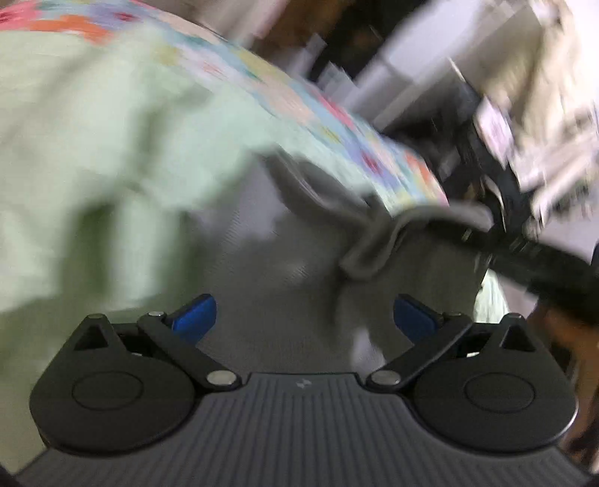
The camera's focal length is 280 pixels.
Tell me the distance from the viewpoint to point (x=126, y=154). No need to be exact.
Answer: ~14cm
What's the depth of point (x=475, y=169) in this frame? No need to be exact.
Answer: ~108cm
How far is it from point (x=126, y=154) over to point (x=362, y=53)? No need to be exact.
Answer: ~86cm
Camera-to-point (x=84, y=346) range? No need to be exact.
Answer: ~7cm
